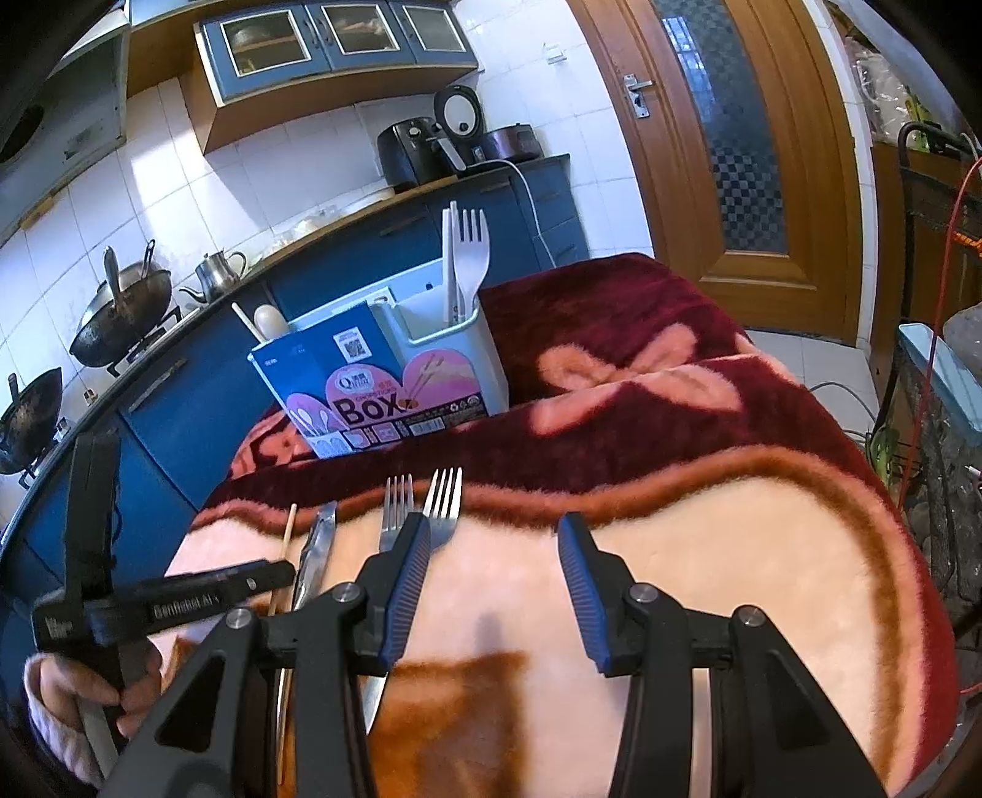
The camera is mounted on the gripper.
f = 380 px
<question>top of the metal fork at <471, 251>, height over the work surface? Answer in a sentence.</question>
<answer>Its top is 12.9 cm up.</answer>
